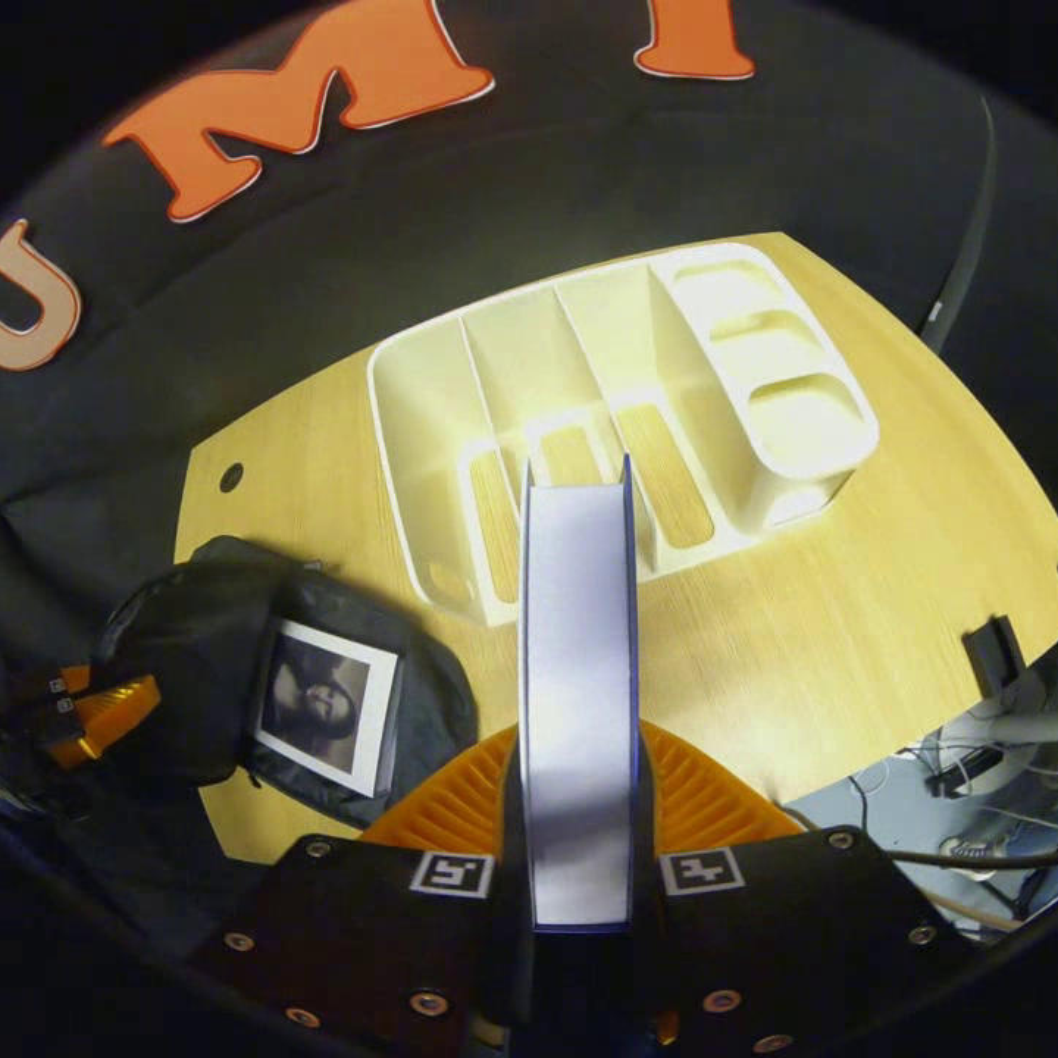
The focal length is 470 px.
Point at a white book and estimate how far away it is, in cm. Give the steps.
Location: (579, 678)
Edge pixels: (520, 697), (636, 694)
Apparent size = √((636 − 520)² + (697 − 694)²) = 116 px
Physical size ≈ 3.2 cm
Distance = focal length × physical size ÷ apparent size = 470 × 3.2 ÷ 116 = 13.0 cm
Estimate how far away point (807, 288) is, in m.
0.499
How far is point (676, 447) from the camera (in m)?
0.440
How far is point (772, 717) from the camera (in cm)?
33.6
